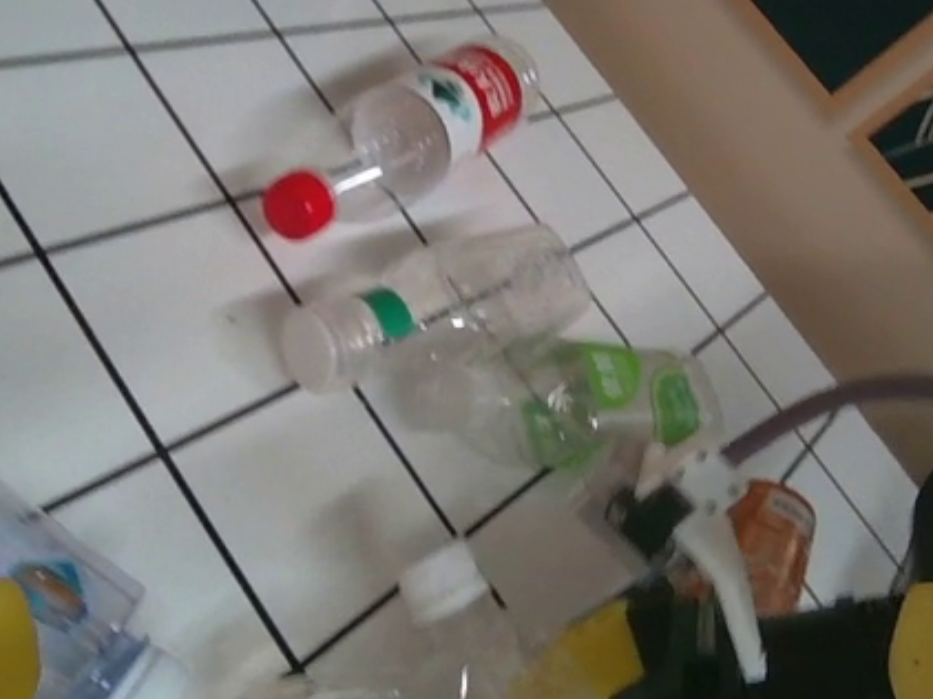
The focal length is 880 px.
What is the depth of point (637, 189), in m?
0.66
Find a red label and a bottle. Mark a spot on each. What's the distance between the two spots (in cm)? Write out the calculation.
Red label: at (491, 78), depth ≈ 50.8 cm
Bottle: at (434, 118), depth ≈ 46.2 cm
Gap in the image plane ≈ 4.6 cm
Depth gap = 50.8 - 46.2 = 4.6 cm
Straight-line distance = sqrt(gap in the image plane^2 + depth gap^2) = sqrt(4.6^2 + 4.6^2) = 6.5 cm
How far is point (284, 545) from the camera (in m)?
0.36
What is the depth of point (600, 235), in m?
0.60
